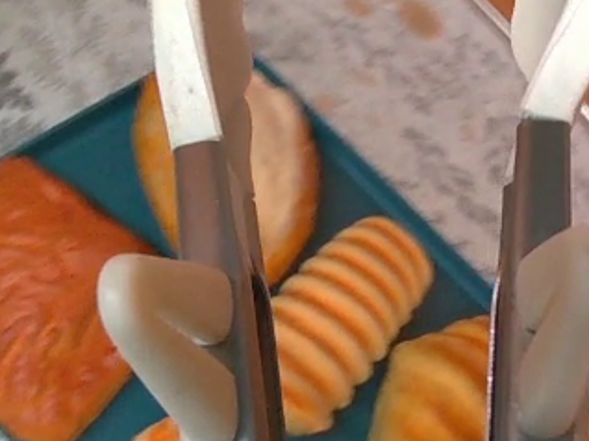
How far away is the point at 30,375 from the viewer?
32.7cm

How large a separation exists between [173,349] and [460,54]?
0.55 m

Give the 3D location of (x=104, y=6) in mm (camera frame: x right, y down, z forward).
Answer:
(-118, -133, 489)

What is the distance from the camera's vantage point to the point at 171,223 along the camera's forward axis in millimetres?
396

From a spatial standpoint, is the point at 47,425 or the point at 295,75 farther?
the point at 295,75

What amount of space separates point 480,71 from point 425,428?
329mm

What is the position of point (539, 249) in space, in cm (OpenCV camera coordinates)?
(2.7, 0.3, 7.8)

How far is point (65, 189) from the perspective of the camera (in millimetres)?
380

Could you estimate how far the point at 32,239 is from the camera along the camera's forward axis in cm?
34.6

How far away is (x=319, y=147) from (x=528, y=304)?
1.353 ft

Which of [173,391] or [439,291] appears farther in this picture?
[439,291]

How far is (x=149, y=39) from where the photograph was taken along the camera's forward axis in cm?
48.7

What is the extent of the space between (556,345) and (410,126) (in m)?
0.47

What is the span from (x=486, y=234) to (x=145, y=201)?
0.23m

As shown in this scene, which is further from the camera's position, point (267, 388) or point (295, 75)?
point (295, 75)

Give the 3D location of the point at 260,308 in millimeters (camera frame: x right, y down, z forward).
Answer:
(-4, 11, 89)

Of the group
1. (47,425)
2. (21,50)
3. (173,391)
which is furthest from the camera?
(21,50)

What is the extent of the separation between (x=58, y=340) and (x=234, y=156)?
264mm

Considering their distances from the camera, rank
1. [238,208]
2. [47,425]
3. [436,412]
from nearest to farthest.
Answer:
[238,208] → [47,425] → [436,412]

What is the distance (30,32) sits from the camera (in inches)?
18.12

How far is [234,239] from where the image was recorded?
0.09 meters

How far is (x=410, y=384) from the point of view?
0.38 meters

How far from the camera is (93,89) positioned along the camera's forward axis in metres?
0.46
